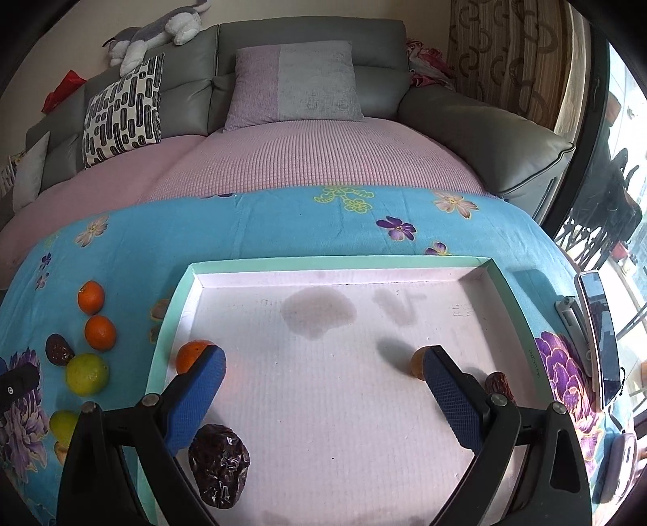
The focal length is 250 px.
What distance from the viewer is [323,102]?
0.561 m

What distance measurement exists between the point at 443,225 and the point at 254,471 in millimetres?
324

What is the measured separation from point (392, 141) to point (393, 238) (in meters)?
0.340

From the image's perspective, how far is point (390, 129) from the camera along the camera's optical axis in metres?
0.561

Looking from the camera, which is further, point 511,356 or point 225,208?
point 225,208

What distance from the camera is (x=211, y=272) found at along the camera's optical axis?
20.0 centimetres

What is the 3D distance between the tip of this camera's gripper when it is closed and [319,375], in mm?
48

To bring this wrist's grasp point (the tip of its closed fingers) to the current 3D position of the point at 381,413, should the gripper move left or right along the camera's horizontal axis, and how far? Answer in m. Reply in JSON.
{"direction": "right", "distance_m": 0.039}

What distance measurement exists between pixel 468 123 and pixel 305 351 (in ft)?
2.126

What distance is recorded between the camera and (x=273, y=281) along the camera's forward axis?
0.213m

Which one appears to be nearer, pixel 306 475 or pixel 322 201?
pixel 306 475

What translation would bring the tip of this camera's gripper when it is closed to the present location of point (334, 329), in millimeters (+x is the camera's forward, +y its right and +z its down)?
(61, 8, 4)

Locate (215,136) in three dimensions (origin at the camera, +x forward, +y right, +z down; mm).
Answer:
(569, -300, -398)

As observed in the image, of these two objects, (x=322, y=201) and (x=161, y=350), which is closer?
(x=161, y=350)

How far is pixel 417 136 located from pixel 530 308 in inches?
20.35

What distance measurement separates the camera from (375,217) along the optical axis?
0.962 ft

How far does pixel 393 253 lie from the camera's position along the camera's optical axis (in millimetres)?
252

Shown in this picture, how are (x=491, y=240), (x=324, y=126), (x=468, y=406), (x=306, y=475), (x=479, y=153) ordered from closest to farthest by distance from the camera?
(x=468, y=406)
(x=306, y=475)
(x=491, y=240)
(x=479, y=153)
(x=324, y=126)

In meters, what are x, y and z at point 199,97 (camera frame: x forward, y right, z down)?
(0.660, -0.462, -0.679)

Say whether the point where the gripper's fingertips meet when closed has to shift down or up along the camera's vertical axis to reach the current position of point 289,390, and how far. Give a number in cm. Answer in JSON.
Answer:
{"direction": "down", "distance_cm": 4.1}

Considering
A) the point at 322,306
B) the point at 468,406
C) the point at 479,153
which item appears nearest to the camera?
the point at 468,406

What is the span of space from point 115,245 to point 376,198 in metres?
0.380

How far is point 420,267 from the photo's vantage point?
21.1 centimetres

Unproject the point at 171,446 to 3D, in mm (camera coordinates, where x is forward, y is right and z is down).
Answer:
(53, -47, 52)

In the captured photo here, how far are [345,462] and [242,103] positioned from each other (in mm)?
785

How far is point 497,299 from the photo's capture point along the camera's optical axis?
7.74 inches

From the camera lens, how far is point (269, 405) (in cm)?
15.0
